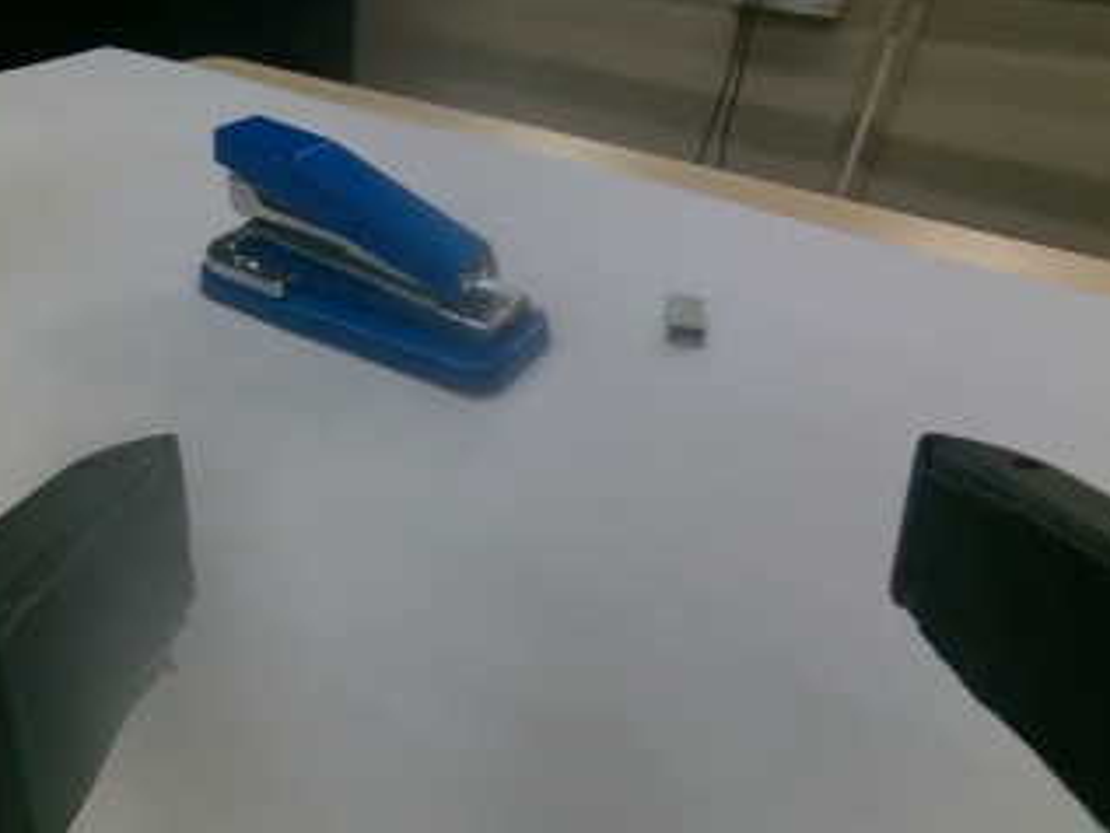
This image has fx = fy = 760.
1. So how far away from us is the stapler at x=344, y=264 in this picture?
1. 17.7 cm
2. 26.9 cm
2
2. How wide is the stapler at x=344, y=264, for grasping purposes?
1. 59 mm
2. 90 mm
1
